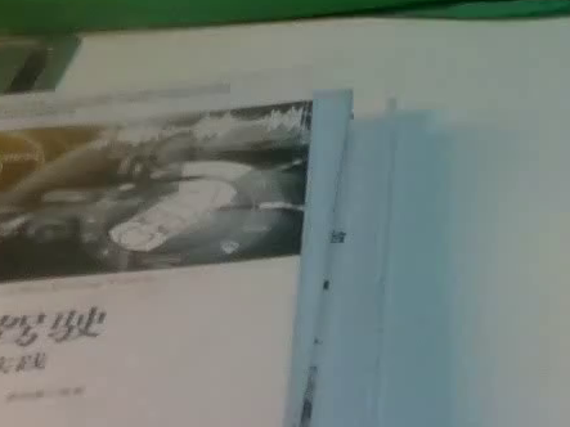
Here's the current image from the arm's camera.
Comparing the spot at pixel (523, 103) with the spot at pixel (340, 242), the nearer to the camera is the spot at pixel (340, 242).
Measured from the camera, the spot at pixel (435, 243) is 14.0 in away.
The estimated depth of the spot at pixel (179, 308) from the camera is 11.7 in.
